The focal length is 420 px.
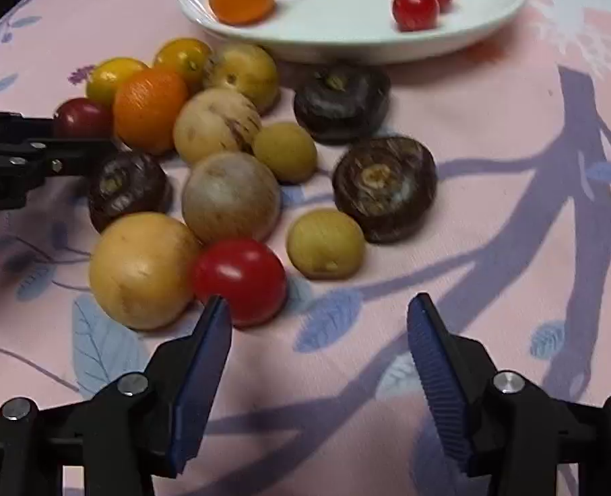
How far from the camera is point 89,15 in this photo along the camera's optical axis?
0.327 meters

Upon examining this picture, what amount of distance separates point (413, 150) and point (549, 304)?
0.081 meters

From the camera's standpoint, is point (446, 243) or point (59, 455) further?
point (446, 243)

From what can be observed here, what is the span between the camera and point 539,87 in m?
0.199

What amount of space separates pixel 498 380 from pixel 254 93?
172mm

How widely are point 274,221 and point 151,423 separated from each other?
10.5 centimetres

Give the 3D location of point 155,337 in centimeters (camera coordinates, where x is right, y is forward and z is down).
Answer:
(-5.8, 15.2, 3.6)

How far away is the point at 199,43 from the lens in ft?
0.691

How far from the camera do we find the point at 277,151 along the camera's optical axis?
0.560ft

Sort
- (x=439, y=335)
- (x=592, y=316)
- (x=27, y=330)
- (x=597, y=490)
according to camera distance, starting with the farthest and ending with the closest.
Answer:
(x=27, y=330), (x=592, y=316), (x=439, y=335), (x=597, y=490)

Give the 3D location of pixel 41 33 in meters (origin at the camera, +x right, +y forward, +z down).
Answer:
(-0.283, 0.327, -0.214)

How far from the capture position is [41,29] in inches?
13.04

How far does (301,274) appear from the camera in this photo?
0.160 meters

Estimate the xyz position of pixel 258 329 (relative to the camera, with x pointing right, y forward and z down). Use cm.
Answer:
(-1.7, 15.1, 3.0)

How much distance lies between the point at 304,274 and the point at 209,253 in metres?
0.035

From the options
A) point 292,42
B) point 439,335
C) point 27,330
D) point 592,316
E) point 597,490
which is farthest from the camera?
point 292,42

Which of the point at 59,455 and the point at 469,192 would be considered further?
the point at 469,192

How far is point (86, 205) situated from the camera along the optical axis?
194 millimetres

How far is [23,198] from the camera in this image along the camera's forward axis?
0.139 meters

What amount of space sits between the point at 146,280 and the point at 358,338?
76 millimetres

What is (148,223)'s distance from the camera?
5.76 inches

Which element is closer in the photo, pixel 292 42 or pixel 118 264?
pixel 118 264

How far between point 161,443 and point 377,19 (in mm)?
266
